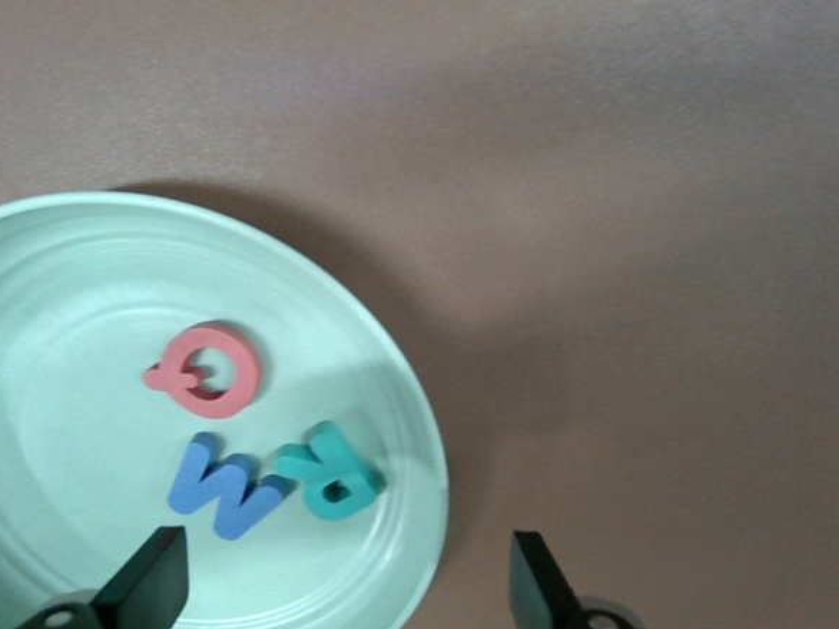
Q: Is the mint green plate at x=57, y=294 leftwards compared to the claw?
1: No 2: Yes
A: 2
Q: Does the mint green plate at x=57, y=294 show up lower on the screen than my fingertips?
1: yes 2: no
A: 2
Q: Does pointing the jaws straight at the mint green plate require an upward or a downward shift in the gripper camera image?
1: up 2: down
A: 1
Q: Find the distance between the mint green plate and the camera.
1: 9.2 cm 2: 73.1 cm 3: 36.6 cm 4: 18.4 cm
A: 4
